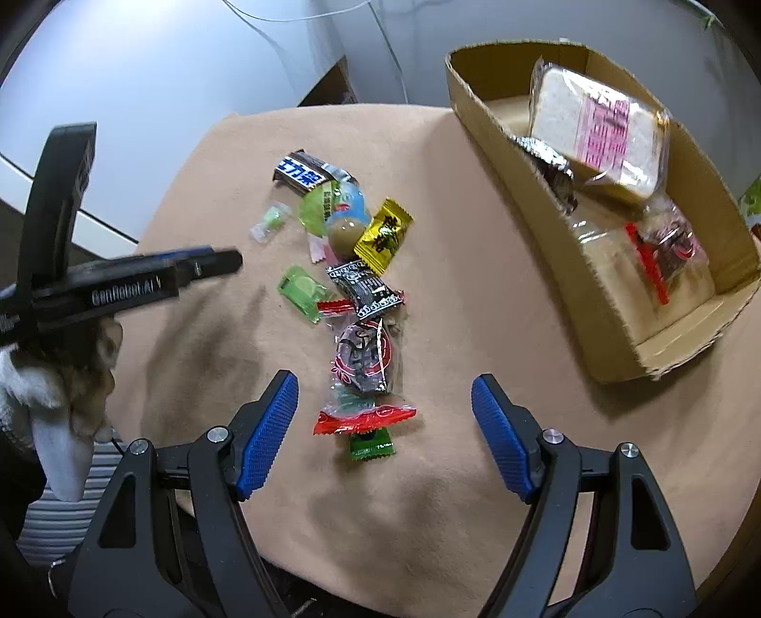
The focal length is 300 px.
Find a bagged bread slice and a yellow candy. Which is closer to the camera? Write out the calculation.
Bagged bread slice: pixel (597, 128), depth ≈ 13.6 cm
Yellow candy: pixel (385, 235), depth ≈ 18.5 cm
Comparison: 13.6 < 18.5
Closer: bagged bread slice
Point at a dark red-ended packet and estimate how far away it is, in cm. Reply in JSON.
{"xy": [364, 361], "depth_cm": 15.3}
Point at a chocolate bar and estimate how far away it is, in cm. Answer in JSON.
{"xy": [304, 173], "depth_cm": 21.6}
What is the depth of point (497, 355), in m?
0.162
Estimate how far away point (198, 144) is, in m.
0.335
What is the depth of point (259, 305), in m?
0.212
